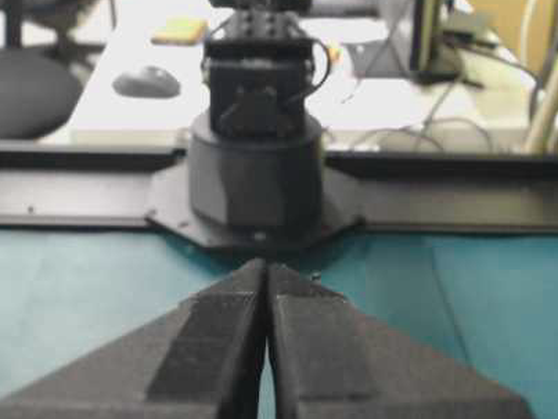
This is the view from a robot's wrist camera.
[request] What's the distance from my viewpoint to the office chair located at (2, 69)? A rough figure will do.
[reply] 194 cm.
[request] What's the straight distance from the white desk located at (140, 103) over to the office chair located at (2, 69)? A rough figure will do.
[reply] 83 cm.
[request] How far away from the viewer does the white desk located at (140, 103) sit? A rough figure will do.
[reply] 123 cm.
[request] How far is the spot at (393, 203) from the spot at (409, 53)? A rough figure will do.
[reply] 54 cm.
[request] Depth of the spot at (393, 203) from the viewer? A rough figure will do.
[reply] 86 cm.
